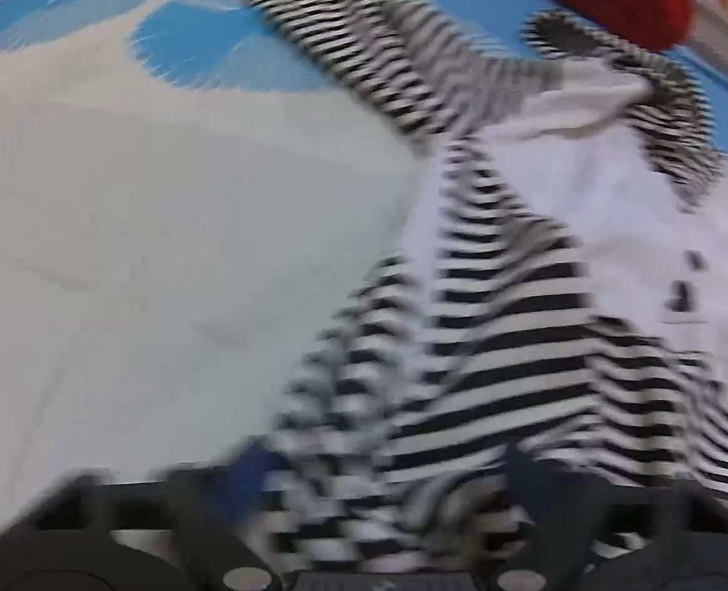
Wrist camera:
Operator: The point at x=89, y=390 vs the blue-and-white mat @ x=106, y=239: is the first one nearer the camera? Answer in JSON.
Robot: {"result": true}
Operator: Which sits further from the lens, the point at x=320, y=230 or the point at x=202, y=12? Answer in JSON.
Robot: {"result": "point at x=202, y=12"}
Operator: Quick one: depth of the point at x=586, y=64 in metres? Answer in JSON.
Robot: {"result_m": 0.432}
Operator: So which is further, the point at x=78, y=307 or the point at x=614, y=14? Answer in JSON.
Robot: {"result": "point at x=614, y=14"}
Operator: camera to the point at x=585, y=52 distance pls
Use metres. Answer in JSON.
Robot: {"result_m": 0.506}
